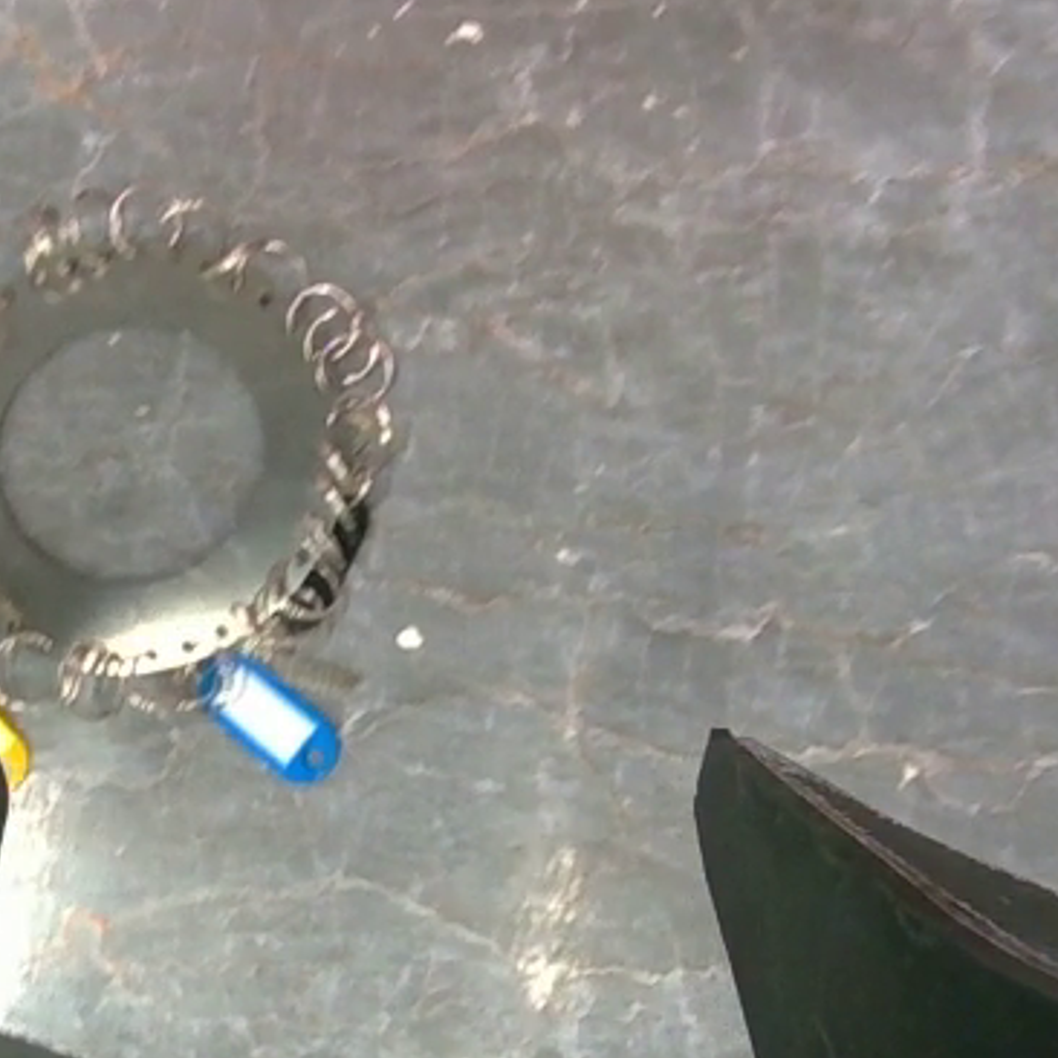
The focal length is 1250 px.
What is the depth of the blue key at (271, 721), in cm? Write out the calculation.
Physical span ≈ 5.0 cm
Endpoints: (204, 668), (331, 768)
Apparent span = √((331 - 204)² + (768 - 668)²) = 162 px
Depth = focal length × physical span / apparent span = 1250 × 5.0 / 162 = 38.6 cm
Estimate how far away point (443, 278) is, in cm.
40.3
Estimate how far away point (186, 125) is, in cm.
41.3
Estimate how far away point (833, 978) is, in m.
0.108
